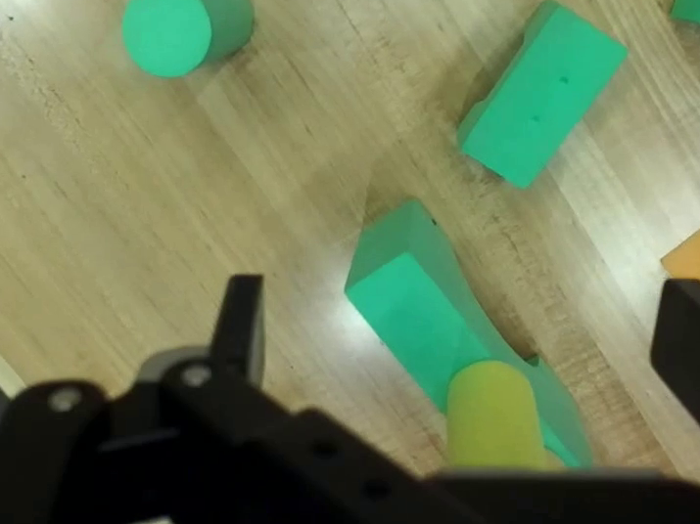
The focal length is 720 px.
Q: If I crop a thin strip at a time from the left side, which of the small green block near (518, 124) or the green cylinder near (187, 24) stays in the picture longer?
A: the small green block
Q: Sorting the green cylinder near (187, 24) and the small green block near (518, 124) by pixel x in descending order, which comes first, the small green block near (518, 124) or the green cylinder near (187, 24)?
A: the small green block
